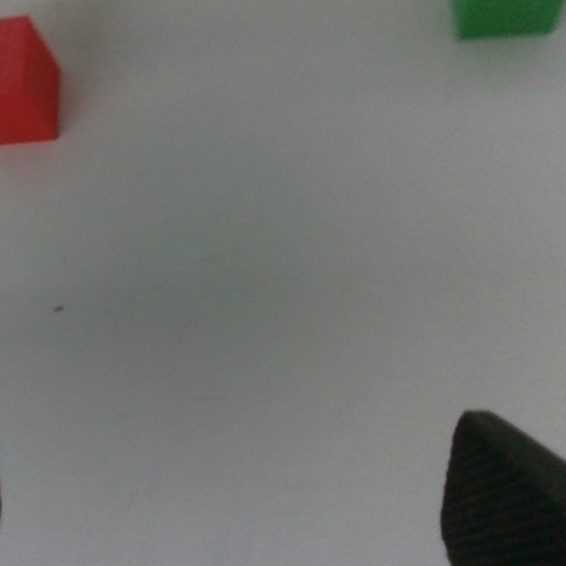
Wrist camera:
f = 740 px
To crop the red cube at (x=0, y=69) out of this picture while leaving the green cube at (x=504, y=7) in, which edge, left or right, should the crop come from?
left
In a mirrored, selfie-style preview of this shot, which way from the green cube at (x=504, y=7) is the red cube at (x=0, y=69): right or left?
right
